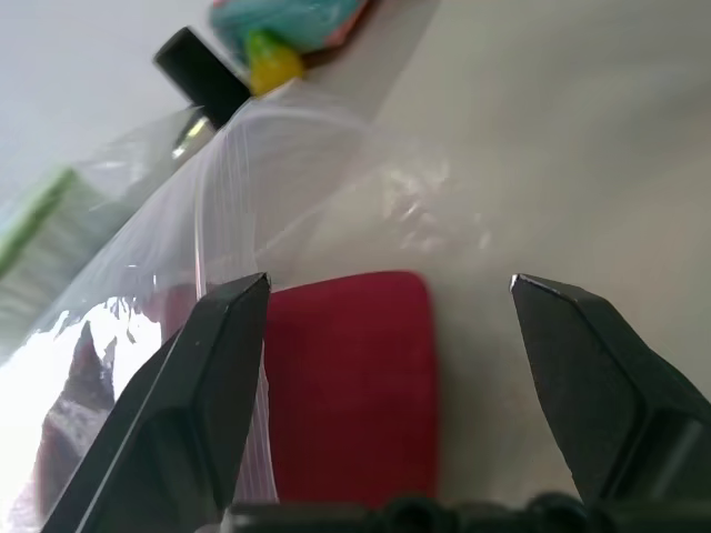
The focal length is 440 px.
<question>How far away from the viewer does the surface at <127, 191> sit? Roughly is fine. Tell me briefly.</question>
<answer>Roughly 0.41 m from the viewpoint.</answer>
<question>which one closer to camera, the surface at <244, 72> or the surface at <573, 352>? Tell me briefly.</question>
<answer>I'd say the surface at <573, 352>.</answer>
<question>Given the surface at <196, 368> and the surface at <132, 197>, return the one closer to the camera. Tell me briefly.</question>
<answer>Looks like the surface at <196, 368>.</answer>
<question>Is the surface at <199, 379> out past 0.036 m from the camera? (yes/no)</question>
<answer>Yes.</answer>
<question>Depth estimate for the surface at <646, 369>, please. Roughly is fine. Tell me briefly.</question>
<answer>Looks like 0.06 m.</answer>
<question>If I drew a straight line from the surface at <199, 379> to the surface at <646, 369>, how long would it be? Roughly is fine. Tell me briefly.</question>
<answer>Around 0.07 m.</answer>
